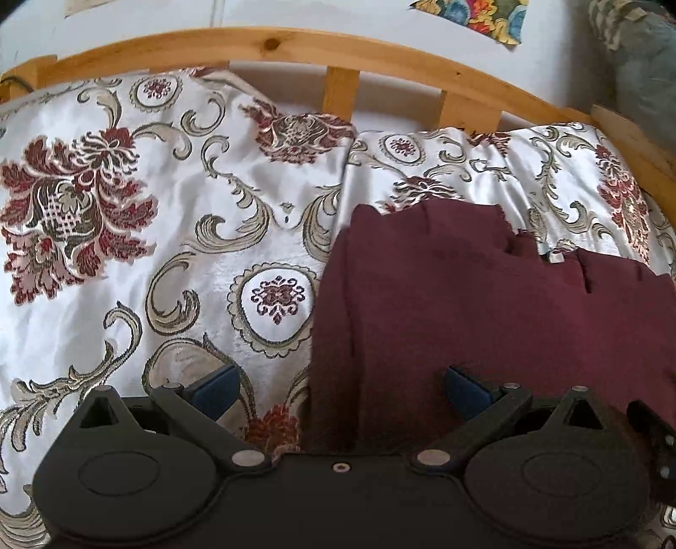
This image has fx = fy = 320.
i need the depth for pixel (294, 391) Approximately 0.165 m.
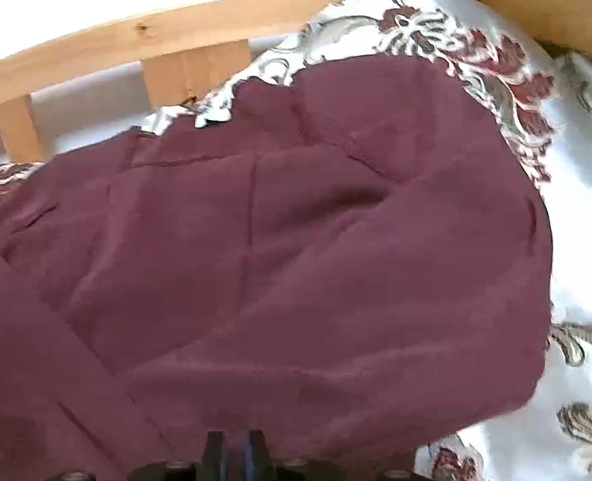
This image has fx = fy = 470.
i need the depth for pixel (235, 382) Approximately 0.199 m.
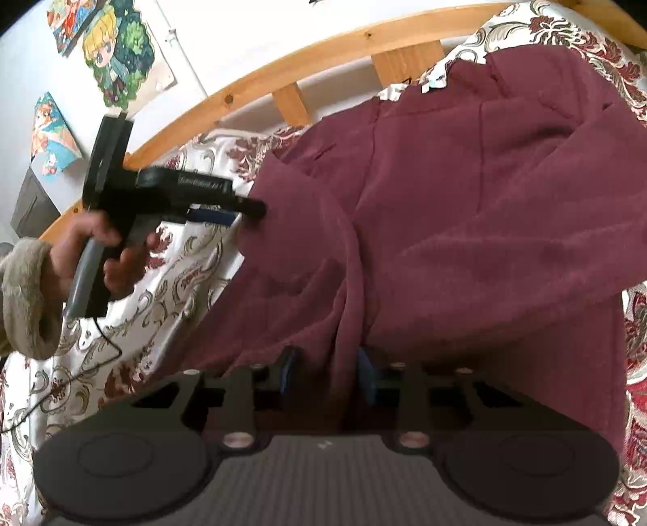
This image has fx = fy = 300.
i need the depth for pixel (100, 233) Approximately 0.201 m.
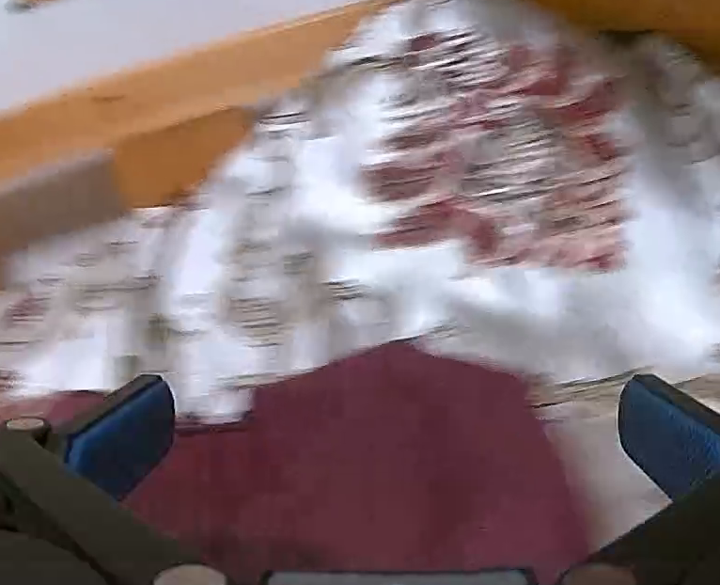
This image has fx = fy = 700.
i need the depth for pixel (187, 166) Approximately 0.565 m.
